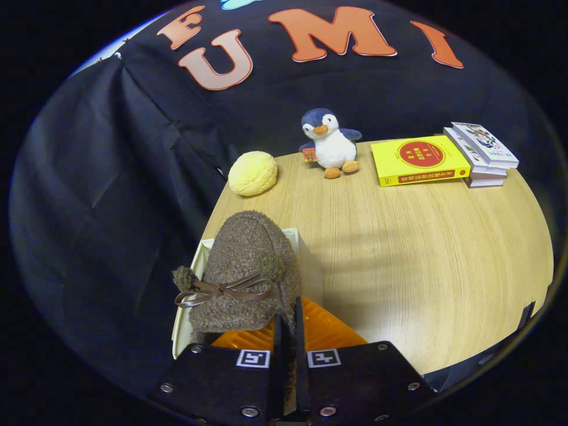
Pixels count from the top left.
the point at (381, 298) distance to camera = 294 millimetres
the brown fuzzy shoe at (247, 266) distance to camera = 130 millimetres
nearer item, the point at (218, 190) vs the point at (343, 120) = The point at (343, 120)
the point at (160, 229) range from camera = 772 millimetres
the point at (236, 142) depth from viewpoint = 863 millimetres
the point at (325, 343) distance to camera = 73 millimetres
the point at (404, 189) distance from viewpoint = 421 millimetres
